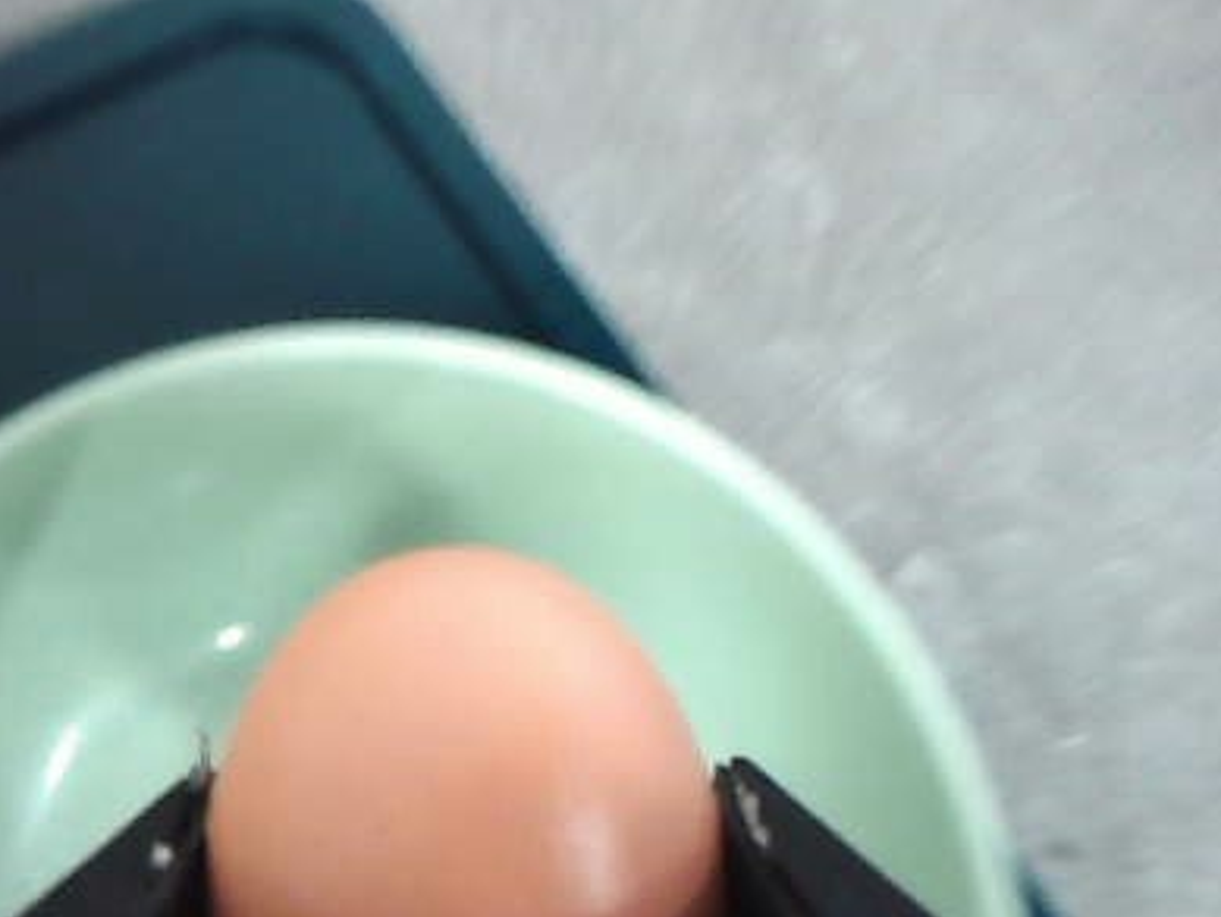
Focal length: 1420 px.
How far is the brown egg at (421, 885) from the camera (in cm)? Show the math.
Real size: about 3.8 cm
Opposite edges: (211, 885), (720, 885)
Size in the image = 720 - 211 = 509 px
Distance = focal length * real size / size in the image = 1420 * 3.8 / 509 = 10.6 cm
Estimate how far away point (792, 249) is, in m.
0.250
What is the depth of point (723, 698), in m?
0.184
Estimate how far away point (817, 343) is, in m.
0.245
